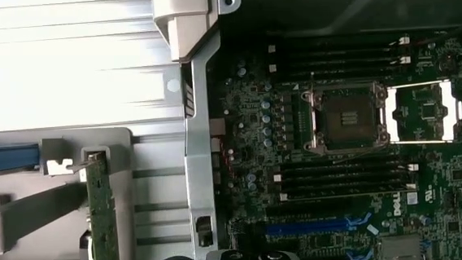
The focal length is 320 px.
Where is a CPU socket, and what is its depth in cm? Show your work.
Location: (347, 112)
Edges: (312, 120), (385, 116)
Apparent span = sqrt((385 - 312)**2 + (120 - 116)**2) = 73 px
Physical span ~ 8.0 cm
Depth = focal length * physical span / apparent span = 320 * 8.0 / 73 = 35.1 cm
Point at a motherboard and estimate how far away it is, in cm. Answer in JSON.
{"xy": [343, 138], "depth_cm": 35.3}
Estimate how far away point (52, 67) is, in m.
0.37
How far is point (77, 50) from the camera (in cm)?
36.7
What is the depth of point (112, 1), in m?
0.36
